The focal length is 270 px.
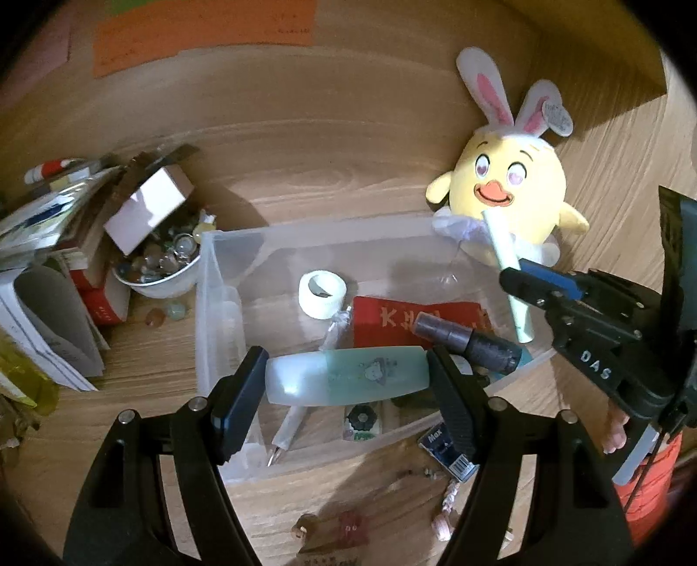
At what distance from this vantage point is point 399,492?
0.142 metres

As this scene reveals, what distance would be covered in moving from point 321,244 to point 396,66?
209 mm

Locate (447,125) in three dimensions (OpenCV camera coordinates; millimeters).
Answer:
(128, -203, 286)

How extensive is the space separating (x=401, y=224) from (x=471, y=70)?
21.8cm

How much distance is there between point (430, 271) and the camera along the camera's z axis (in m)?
0.297

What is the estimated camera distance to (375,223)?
217 mm

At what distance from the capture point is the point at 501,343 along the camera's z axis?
0.563 feet

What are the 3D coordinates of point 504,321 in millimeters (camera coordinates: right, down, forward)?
(157, 40, 234)

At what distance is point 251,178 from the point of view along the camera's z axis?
0.830ft

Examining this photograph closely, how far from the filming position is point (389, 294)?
265 millimetres

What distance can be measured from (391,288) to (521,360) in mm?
146

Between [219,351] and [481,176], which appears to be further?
[481,176]

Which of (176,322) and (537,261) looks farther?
(537,261)

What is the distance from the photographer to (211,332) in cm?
13.3

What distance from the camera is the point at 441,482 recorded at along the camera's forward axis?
148 mm

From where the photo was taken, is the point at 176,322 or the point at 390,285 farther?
the point at 390,285

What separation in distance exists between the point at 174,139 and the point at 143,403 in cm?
23.2
